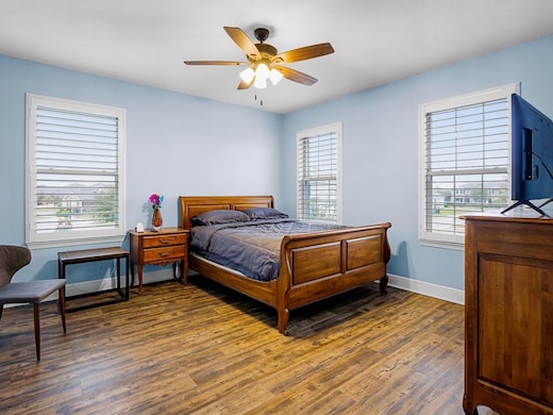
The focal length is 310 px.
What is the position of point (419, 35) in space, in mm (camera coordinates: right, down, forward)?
(1324, -1588, 2803)

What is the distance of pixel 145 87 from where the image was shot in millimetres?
4244

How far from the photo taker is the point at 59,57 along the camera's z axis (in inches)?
133

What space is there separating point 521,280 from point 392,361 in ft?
3.93

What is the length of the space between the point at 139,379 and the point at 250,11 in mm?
2816

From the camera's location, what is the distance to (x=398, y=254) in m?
4.00

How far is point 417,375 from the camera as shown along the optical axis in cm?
208

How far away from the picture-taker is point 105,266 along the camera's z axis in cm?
393

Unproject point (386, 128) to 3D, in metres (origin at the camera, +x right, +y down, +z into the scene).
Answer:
(1.48, -1.06, 4.08)

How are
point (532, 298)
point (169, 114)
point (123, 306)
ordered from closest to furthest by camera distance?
point (532, 298)
point (123, 306)
point (169, 114)

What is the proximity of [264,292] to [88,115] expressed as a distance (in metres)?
3.07

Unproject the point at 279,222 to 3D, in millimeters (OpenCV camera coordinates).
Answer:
(44, 236, 4730)

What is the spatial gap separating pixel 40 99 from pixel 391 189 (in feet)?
14.2

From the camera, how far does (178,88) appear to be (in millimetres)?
4358

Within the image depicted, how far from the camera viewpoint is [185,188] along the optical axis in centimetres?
464

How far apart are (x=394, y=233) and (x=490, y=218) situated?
2.67m

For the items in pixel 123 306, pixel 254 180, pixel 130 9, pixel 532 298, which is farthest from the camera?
pixel 254 180

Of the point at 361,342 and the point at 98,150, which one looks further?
the point at 98,150

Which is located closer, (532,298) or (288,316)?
(532,298)

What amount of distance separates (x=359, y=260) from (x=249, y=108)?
129 inches

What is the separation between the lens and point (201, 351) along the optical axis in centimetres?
243

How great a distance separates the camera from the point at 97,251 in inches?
142

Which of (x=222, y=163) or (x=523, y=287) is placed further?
(x=222, y=163)
